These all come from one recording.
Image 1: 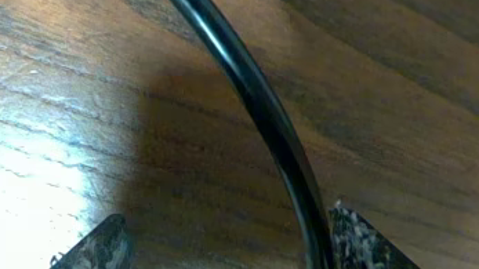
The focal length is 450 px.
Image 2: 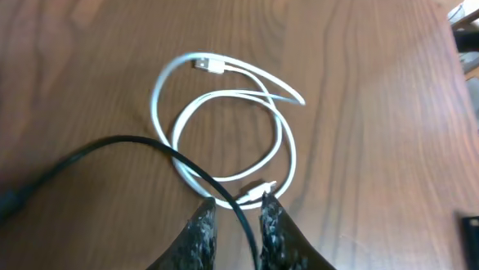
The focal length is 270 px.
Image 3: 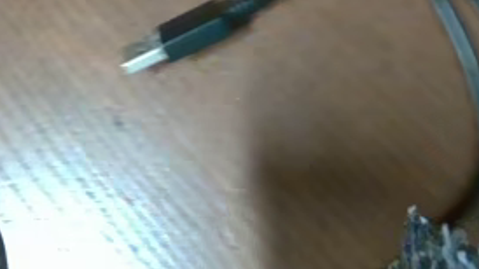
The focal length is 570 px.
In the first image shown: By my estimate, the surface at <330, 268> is 9.2 cm from the camera.
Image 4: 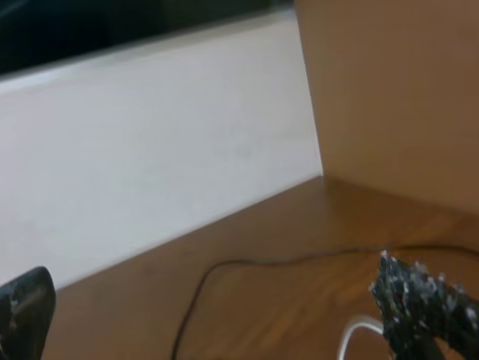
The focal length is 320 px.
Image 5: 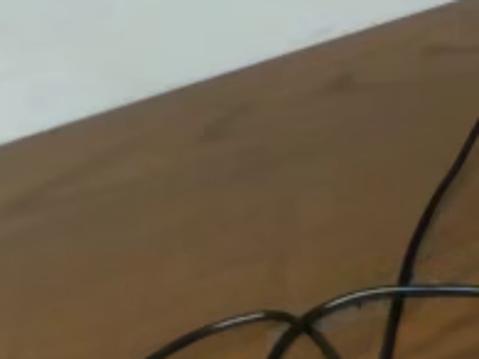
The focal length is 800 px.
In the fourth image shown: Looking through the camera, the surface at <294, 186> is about 77.5 cm away.
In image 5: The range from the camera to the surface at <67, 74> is 60.6 cm.
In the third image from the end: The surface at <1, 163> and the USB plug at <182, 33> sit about 7.2 cm from each other.
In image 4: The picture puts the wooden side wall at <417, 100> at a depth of 53.8 cm.
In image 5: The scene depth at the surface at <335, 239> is 41.0 cm.
